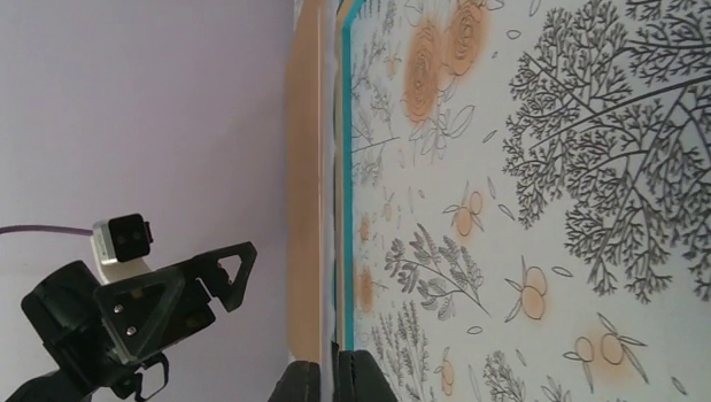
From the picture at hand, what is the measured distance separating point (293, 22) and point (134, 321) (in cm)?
50.7

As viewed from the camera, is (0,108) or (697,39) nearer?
(697,39)

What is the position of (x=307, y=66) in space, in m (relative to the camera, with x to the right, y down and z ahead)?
(-0.054, -0.148, 0.543)

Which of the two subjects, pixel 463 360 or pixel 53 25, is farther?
pixel 53 25

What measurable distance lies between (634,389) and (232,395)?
2.402 feet

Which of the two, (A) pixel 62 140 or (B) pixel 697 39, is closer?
(B) pixel 697 39

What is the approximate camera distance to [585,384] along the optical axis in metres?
0.12

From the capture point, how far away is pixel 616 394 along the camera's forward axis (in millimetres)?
112

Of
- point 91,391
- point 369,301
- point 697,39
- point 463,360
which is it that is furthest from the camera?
point 91,391

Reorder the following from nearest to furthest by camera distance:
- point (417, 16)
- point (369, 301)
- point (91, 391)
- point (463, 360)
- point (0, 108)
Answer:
point (463, 360)
point (417, 16)
point (369, 301)
point (91, 391)
point (0, 108)

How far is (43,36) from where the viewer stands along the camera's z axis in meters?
0.64

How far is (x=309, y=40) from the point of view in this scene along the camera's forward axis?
526mm

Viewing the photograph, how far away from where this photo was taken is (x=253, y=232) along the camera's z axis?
73.4 cm

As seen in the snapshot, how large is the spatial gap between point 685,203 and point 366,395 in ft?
0.23

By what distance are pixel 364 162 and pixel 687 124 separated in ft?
0.74

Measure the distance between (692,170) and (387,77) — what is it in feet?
0.63

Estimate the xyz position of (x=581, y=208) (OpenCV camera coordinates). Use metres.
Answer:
(0.055, 0.002, 0.124)

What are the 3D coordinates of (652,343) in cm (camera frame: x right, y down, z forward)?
(6.0, 2.9, 10.4)

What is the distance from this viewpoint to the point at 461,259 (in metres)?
0.19

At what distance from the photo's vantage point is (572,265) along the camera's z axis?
12.7cm

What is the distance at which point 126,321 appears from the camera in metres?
0.38

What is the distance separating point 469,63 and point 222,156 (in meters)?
0.59

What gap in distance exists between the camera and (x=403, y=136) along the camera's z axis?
0.809 ft
